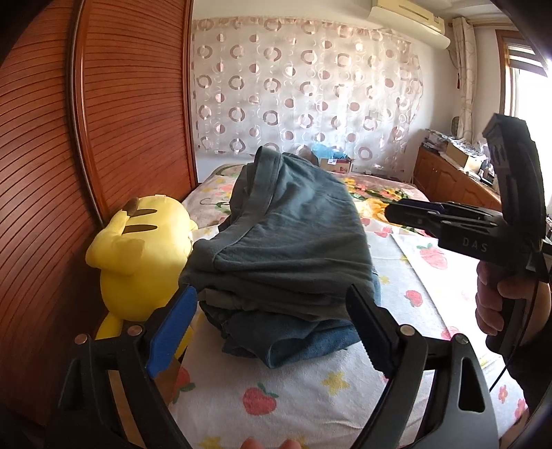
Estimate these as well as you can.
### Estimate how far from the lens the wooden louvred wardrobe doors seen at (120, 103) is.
The wooden louvred wardrobe doors seen at (120, 103) sits about 46.6 cm away.

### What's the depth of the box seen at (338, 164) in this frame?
178.2 cm.

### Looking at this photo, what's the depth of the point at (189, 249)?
57.0 cm from the camera.

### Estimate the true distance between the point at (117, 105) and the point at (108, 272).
Roughly 52.2 cm.

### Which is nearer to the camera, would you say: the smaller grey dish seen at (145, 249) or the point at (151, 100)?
This image doesn't seem to have a smaller grey dish in it.

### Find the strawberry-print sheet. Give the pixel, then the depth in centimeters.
(431, 276), 29.1 cm

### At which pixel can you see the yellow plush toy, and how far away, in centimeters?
(137, 249), 37.4 cm

